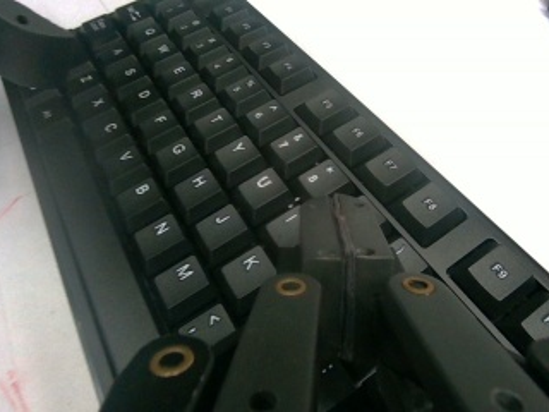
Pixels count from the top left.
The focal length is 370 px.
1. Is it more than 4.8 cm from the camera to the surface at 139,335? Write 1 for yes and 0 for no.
1
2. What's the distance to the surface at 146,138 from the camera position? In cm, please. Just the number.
15.2
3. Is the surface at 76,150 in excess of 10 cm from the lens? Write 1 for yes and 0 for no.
1
